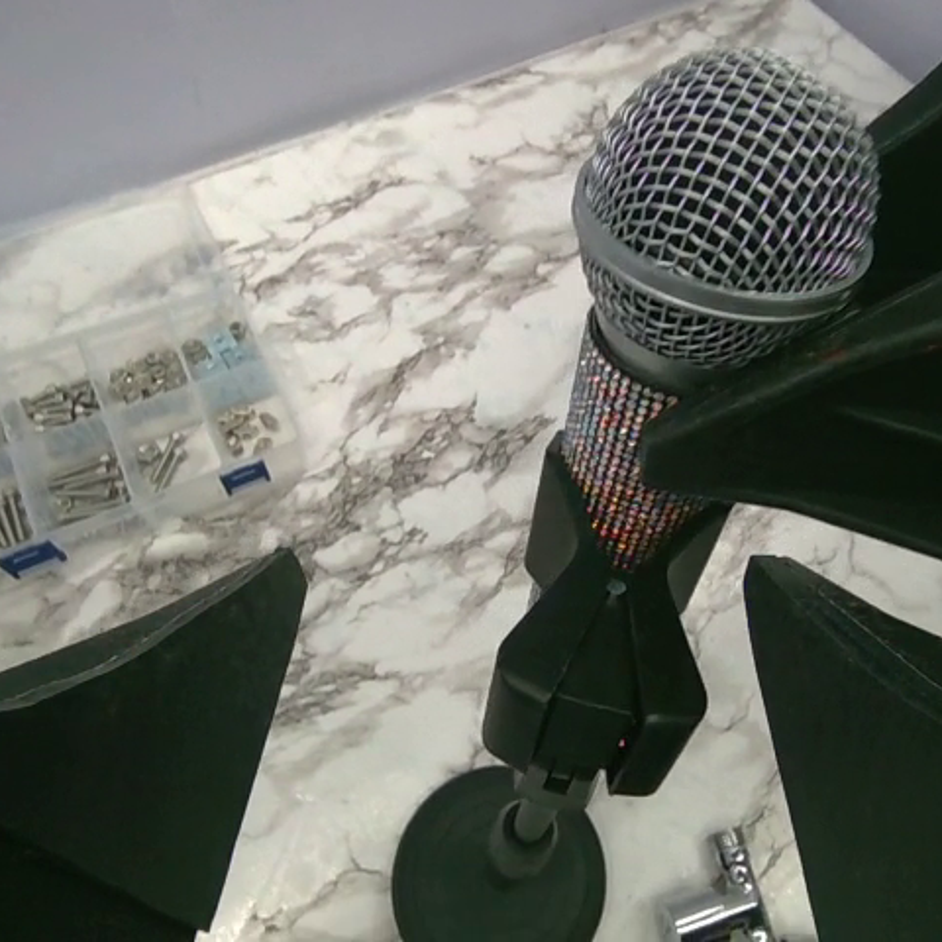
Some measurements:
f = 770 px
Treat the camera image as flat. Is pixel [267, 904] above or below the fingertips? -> In the camera image, pixel [267, 904] is below the fingertips.
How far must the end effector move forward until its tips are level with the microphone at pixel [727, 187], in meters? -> 0.021 meters.
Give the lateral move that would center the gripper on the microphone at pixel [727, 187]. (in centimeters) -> That's 3.0 centimeters to the right.
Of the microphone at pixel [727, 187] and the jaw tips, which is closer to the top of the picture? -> The microphone at pixel [727, 187] is closer to the top edge than the jaw tips.
